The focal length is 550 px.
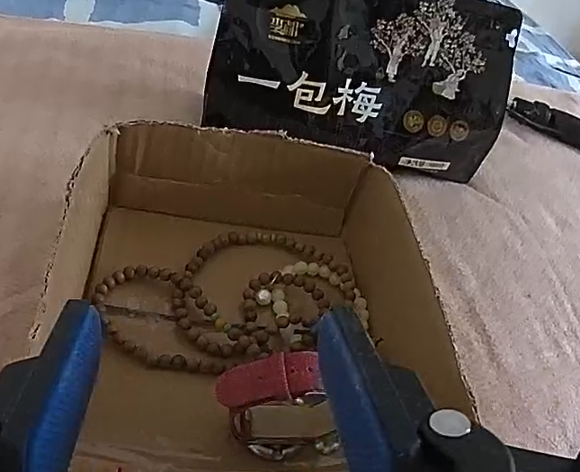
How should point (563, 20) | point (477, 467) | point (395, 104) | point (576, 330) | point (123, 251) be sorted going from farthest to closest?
point (563, 20) > point (395, 104) > point (576, 330) > point (123, 251) > point (477, 467)

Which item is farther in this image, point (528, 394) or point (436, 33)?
point (436, 33)

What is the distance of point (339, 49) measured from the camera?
1.262 ft

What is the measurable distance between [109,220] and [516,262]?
29.4 cm

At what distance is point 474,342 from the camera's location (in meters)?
0.333

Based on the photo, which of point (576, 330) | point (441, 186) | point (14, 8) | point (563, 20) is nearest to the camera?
point (576, 330)

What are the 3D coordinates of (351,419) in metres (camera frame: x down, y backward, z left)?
(0.033, -0.096, -0.012)

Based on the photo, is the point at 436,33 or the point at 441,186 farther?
the point at 441,186

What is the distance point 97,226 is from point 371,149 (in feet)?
0.716

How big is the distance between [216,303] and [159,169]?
0.086 m

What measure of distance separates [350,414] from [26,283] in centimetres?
23.4

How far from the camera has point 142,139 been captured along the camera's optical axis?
30.5 cm

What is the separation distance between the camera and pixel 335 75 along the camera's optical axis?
392 mm

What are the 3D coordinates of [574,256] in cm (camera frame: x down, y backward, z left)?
(2.2, -42.7, -24.1)

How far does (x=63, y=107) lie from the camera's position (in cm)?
39.2

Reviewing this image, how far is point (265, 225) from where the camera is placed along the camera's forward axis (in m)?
0.351

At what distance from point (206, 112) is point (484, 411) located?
0.925 ft

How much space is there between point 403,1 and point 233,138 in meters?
0.172

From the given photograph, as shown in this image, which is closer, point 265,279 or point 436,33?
point 265,279

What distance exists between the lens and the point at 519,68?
2.471ft

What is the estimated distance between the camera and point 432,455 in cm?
7.8

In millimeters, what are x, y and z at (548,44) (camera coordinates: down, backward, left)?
(-338, -921, -497)

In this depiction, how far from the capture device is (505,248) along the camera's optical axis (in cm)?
41.1
